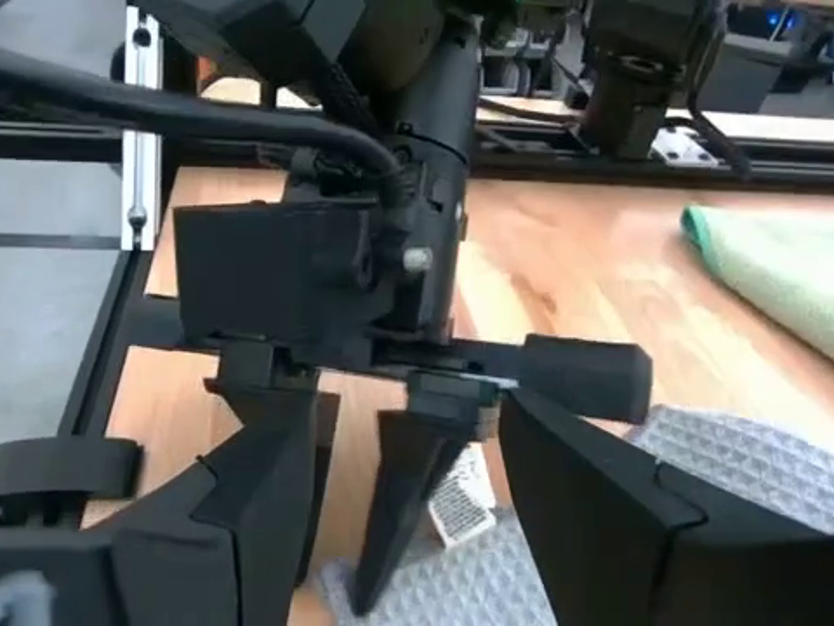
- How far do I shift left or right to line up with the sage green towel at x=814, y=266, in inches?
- Should be 11.5 inches to the right.
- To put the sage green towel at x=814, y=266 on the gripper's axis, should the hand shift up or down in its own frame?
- Move down.
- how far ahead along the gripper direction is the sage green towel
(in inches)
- I'd say 10.1 inches.
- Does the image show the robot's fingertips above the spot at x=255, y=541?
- Yes.
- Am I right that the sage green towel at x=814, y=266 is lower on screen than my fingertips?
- No.
